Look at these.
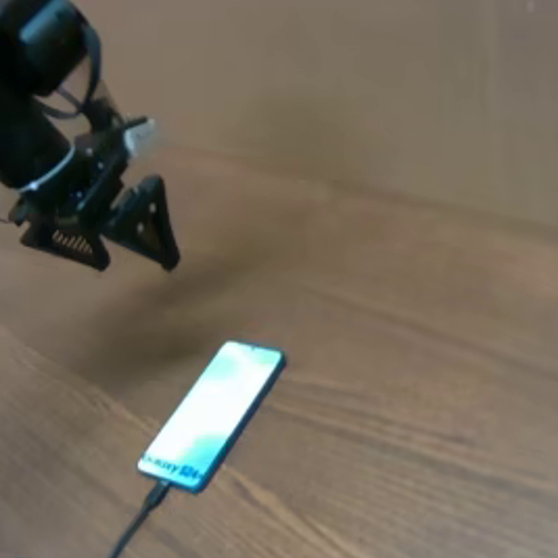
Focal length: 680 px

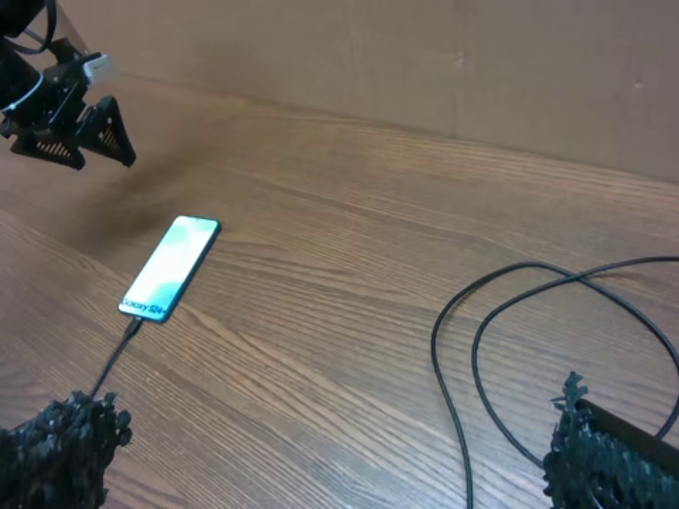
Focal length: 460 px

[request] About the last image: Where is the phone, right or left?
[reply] Left.
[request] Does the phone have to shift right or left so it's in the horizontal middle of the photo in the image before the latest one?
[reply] Right.
